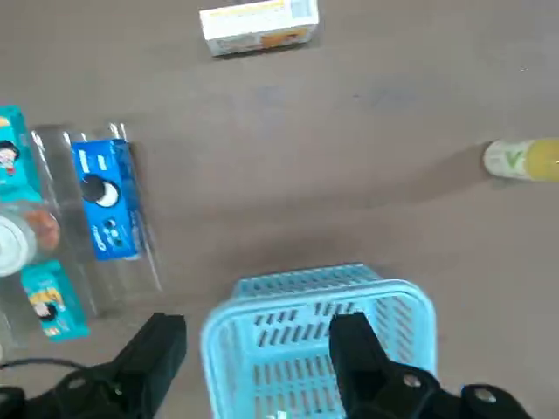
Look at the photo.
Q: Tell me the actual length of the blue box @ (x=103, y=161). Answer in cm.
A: about 17.4 cm
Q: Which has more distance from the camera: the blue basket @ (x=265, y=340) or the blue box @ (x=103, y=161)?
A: the blue basket
